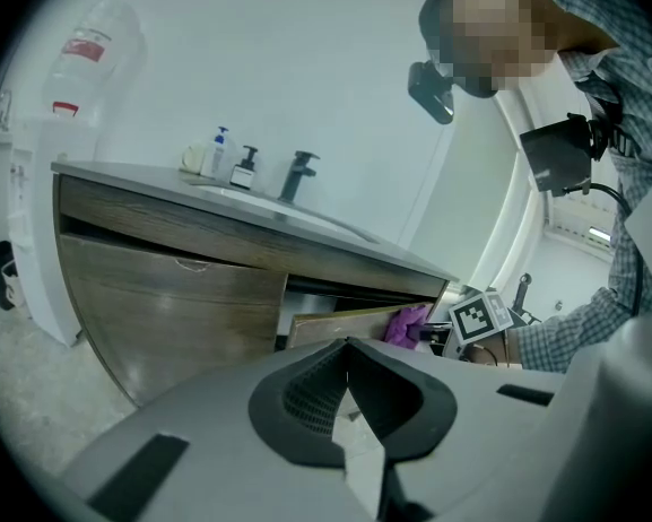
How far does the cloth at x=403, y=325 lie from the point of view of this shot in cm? 32.2 cm
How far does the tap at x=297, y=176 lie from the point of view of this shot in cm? 53.5 cm
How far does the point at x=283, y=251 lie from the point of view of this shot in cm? 21.8 cm
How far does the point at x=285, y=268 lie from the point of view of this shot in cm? 22.9 cm
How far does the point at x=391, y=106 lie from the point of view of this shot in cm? 56.8 cm
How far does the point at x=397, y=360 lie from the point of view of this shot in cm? 7.9 cm
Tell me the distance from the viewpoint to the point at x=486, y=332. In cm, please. 18.0 cm
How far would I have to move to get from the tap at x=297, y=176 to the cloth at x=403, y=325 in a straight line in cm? 53.6 cm
